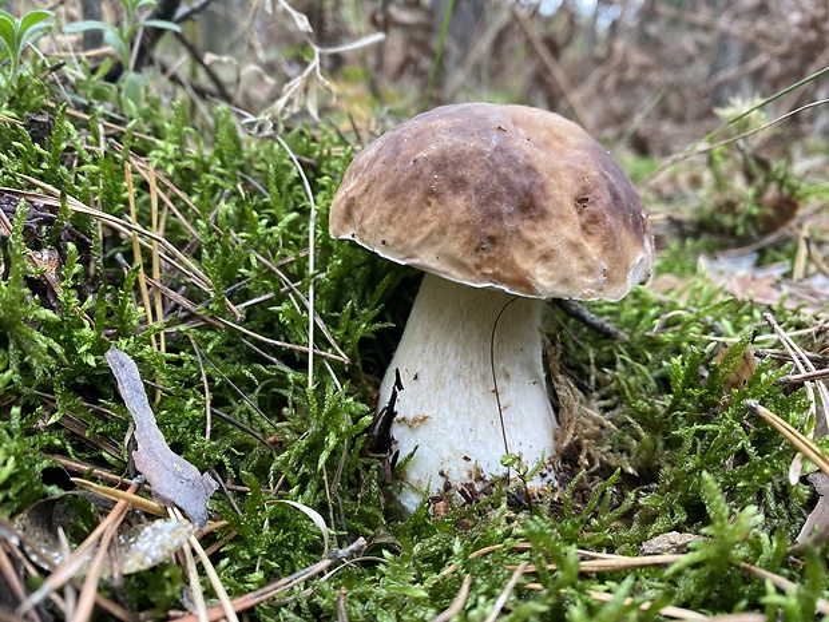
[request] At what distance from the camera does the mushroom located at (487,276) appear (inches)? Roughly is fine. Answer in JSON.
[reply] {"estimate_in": 7}
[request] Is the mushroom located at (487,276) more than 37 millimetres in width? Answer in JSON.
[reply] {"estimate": true}
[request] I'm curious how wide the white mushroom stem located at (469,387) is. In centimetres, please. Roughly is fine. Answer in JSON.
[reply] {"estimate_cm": 5}
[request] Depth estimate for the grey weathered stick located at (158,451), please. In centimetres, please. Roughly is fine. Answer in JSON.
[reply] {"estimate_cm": 17}
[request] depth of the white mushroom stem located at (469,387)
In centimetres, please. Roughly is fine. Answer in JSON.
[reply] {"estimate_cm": 22}
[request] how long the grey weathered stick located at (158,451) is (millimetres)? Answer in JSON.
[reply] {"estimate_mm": 47}
